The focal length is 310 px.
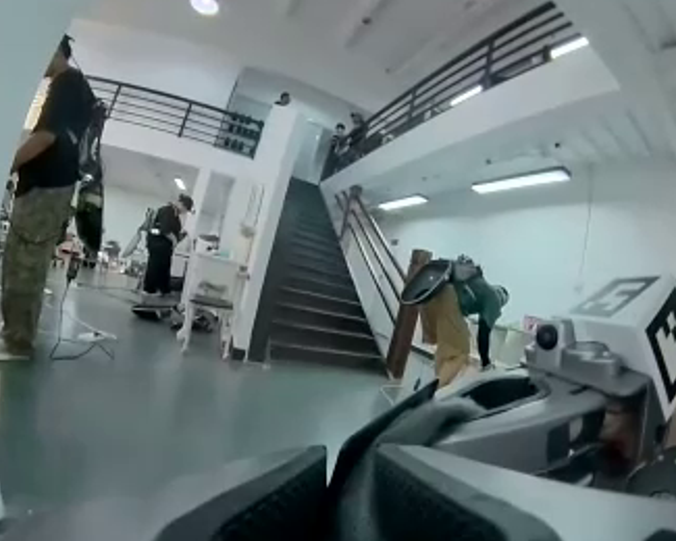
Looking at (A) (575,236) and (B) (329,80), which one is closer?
(A) (575,236)

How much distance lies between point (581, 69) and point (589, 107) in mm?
274

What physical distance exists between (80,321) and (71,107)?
1634mm

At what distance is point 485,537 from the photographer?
0.178 feet

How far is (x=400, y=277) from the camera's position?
3.257 m

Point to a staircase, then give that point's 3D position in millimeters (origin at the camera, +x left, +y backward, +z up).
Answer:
[308, 290], at (312, -3340, -210)

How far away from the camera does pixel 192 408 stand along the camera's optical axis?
54.44 inches

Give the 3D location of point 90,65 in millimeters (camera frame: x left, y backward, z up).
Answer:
(4358, -4264, 3738)

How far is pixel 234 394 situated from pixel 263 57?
6285 millimetres

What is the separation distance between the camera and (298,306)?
3.028 metres

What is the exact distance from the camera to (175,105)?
16.946 feet

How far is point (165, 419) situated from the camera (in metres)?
1.223

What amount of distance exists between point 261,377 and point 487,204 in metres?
3.404

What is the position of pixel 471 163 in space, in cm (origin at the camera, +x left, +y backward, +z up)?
(-152.0, -340.0, 125.2)

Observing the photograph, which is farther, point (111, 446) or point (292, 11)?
point (292, 11)

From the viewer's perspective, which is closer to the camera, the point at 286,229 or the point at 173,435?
the point at 173,435

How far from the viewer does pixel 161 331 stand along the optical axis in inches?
93.75

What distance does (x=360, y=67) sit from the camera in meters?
6.139
